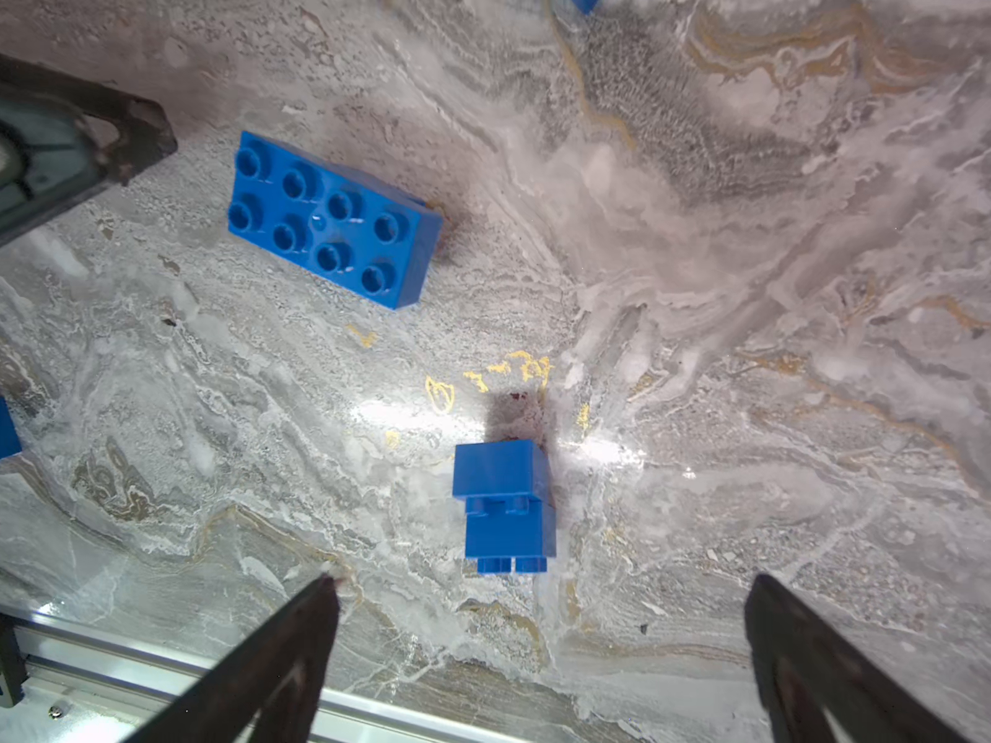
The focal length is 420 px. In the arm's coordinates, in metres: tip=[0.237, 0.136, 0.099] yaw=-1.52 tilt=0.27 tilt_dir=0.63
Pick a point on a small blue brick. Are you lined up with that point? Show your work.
Small blue brick: at (500, 473)
Spot straight below the gripper: (570, 434)
Gap right in the image ~ -0.025 m
Gap up in the image ~ -0.004 m
Image right, in the arm's axes = (cos(yaw), sin(yaw)) = (cos(-1.52), sin(-1.52)) = (0.051, -0.999)
Image up, in the arm's axes = (-sin(yaw), cos(yaw)) = (0.999, 0.051)
Move = gap right * image right + gap up * image up = -0.025 * (0.051, -0.999) + (-0.004) * (0.999, 0.051) = (-0.005, 0.025) m
New position = tip + move = (0.237, 0.136) + (-0.005, 0.025) = (0.232, 0.161) m
Length of the move = sqrt((-0.005)**2 + 0.025**2) = 0.025 m
Lined up (within 0.02 m)? 0.025 >= 0.02, so no
